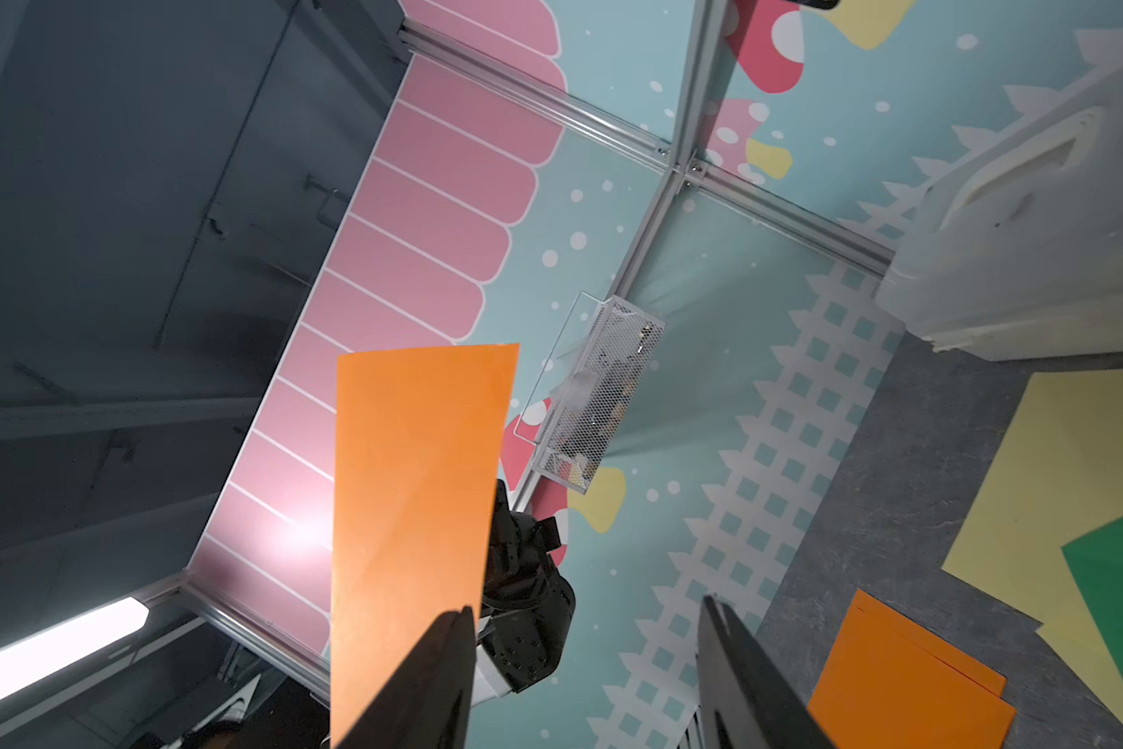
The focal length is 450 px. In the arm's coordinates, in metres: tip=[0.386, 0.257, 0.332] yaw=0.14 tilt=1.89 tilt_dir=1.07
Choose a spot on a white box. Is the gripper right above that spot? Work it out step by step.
White box: pixel (1070, 228)
Spot straight below the gripper: below the picture
Offset right in the picture ≈ 0.308 m
Offset up in the picture ≈ 0.145 m
Picture right, in the arm's axes = (cos(yaw), sin(yaw)) = (cos(0.14), sin(0.14)) = (0.990, 0.140)
Picture up, in the arm's axes = (-sin(yaw), cos(yaw)) = (-0.140, 0.990)
Move = offset right × picture right + offset up × picture up = 0.308 × (0.990, 0.140) + 0.145 × (-0.140, 0.990) = (0.285, 0.187) m
Goal = tip + move = (0.386, 0.257) + (0.285, 0.187) = (0.671, 0.444) m
Distance to move = √(0.285² + 0.187²) = 0.341 m
Lined up (within 0.02 m)? 0.341 ≥ 0.02, so no
